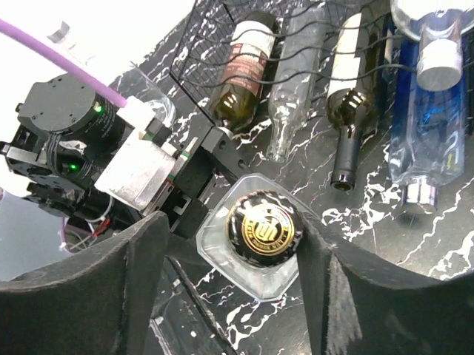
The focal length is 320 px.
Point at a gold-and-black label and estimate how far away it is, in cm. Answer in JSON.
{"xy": [268, 231], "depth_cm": 12.5}
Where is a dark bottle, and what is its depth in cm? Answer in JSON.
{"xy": [233, 100], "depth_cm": 47.6}
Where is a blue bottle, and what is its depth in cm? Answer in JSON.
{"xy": [425, 162], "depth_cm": 32.4}
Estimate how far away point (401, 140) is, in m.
0.359
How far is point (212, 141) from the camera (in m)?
0.271
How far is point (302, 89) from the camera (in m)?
0.449
